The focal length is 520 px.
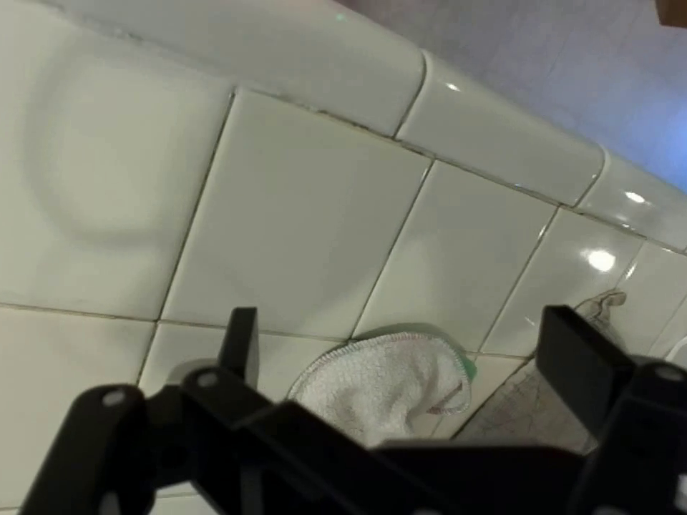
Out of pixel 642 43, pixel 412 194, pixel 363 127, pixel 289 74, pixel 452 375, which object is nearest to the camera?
pixel 289 74

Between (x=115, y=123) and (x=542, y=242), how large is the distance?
0.265 m

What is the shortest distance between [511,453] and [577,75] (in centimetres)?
157.7

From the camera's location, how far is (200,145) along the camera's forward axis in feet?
0.692

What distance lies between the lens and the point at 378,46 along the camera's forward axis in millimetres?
231

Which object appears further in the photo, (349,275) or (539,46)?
(539,46)

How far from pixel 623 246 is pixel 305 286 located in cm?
25.0

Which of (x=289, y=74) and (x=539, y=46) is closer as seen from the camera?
(x=289, y=74)

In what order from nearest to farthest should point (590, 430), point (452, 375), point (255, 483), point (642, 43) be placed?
1. point (255, 483)
2. point (590, 430)
3. point (452, 375)
4. point (642, 43)

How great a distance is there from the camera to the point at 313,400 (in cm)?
29.1

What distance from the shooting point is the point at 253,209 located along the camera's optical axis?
0.771ft

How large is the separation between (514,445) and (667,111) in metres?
1.918

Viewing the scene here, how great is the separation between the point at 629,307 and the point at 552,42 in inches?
45.22

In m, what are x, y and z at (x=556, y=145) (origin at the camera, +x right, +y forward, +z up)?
(0.121, 0.311, 0.064)

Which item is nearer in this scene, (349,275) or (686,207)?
(349,275)

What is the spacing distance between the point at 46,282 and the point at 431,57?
0.653ft

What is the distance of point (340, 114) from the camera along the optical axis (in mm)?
235

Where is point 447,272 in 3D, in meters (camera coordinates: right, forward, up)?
(0.061, 0.315, -0.009)

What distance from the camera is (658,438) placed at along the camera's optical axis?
9.2 centimetres

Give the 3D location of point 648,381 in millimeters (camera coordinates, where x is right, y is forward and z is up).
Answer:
(65, 117, -27)

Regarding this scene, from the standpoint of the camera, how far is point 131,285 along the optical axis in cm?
22.2

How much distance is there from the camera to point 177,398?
112mm

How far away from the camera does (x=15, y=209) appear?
0.188 m
